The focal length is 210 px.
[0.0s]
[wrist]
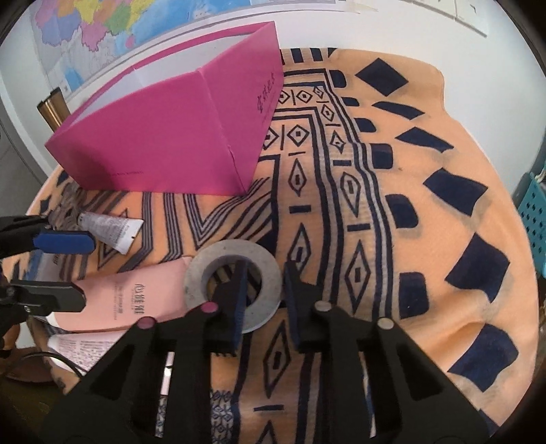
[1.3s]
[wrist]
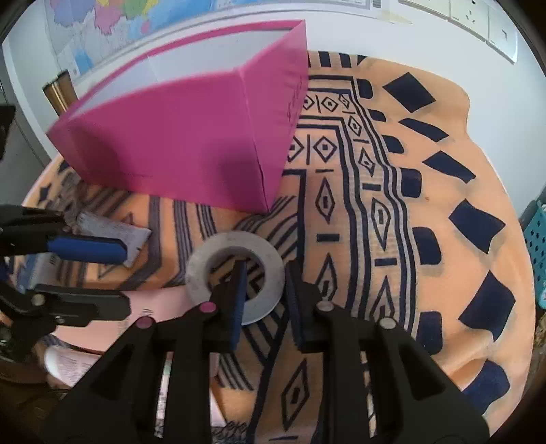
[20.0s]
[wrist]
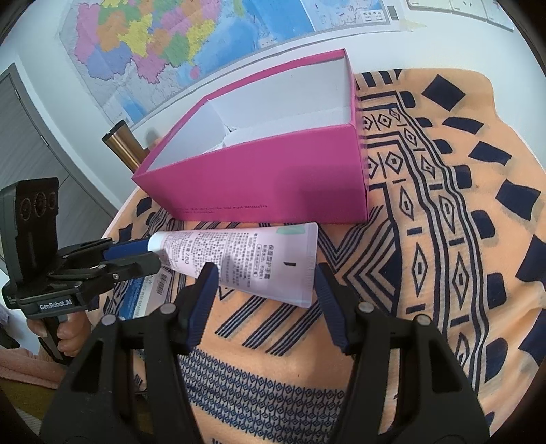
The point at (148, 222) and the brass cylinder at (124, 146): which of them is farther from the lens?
the brass cylinder at (124, 146)
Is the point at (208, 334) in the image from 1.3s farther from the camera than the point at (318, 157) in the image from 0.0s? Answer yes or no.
no
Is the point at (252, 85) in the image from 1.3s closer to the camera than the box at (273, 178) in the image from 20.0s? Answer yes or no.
yes
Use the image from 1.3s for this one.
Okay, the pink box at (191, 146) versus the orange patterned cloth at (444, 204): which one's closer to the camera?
the pink box
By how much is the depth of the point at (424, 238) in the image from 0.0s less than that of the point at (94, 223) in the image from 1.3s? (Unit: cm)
3.1 cm
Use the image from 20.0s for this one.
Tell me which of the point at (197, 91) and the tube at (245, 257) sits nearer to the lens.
the tube at (245, 257)
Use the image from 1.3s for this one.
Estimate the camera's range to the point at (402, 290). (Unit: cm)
10.7 cm
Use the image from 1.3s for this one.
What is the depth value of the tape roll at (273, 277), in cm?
11.6 cm
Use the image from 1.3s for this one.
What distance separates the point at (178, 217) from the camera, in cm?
16.4 cm
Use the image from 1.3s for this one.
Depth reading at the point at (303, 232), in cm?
13.9 cm
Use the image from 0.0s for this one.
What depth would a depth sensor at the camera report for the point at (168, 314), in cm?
10.8 cm
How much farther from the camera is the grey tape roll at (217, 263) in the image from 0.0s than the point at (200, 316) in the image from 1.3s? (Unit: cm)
5.9 cm
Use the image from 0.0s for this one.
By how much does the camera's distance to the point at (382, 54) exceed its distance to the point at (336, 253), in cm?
8.9 cm
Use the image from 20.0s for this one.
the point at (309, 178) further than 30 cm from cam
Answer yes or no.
no
